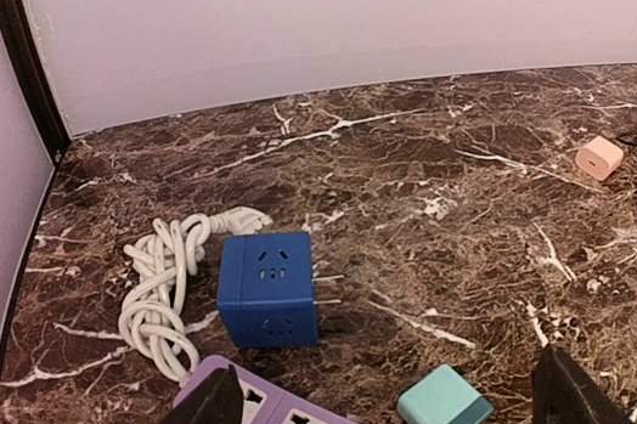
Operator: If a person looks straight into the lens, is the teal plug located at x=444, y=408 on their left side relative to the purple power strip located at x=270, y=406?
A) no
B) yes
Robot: B) yes
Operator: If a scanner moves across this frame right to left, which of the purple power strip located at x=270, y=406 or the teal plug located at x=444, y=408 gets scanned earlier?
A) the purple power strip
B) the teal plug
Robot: B) the teal plug
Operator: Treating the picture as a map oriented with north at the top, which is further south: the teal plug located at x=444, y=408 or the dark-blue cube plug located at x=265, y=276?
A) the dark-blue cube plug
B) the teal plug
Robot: B) the teal plug
